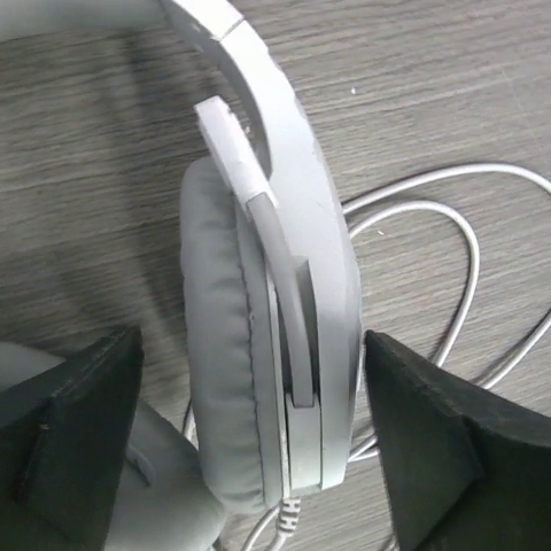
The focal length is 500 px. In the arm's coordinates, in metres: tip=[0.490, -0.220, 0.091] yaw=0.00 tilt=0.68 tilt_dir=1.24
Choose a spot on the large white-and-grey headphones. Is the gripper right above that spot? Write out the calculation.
Large white-and-grey headphones: at (268, 253)
Going straight down, the gripper lands at: (251, 337)
Offset right in the picture: about 0.000 m
Offset up in the picture: about 0.030 m
Picture right, in the arm's axes = (cos(yaw), sin(yaw)) = (cos(0.00), sin(0.00)) = (1.000, 0.000)
Picture up, in the arm's axes = (-sin(yaw), cos(yaw)) = (0.000, 1.000)
Move = offset right * picture right + offset up * picture up = 0.000 * (1.000, 0.000) + 0.030 * (0.000, 1.000) = (0.000, 0.030) m
Target = tip + move = (0.490, -0.220) + (0.000, 0.030) = (0.490, -0.190) m
Distance to move = sqrt(0.000^2 + 0.030^2) = 0.030 m
Lined up (within 0.02 m)? 0.030 >= 0.02, so no
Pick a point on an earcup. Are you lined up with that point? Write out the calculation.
Earcup: at (227, 295)
Going straight down, the gripper lands at: (251, 337)
Offset right in the picture: about -0.011 m
Offset up in the picture: about 0.020 m
Picture right, in the arm's axes = (cos(yaw), sin(yaw)) = (cos(0.00), sin(0.00)) = (1.000, 0.000)
Picture up, in the arm's axes = (-sin(yaw), cos(yaw)) = (0.000, 1.000)
Move = offset right * picture right + offset up * picture up = -0.011 * (1.000, 0.000) + 0.020 * (0.000, 1.000) = (-0.011, 0.020) m
Target = tip + move = (0.490, -0.220) + (-0.011, 0.020) = (0.479, -0.200) m
Distance to move = sqrt((-0.011)^2 + 0.020^2) = 0.023 m
Lined up (within 0.02 m)? 0.023 >= 0.02, so no
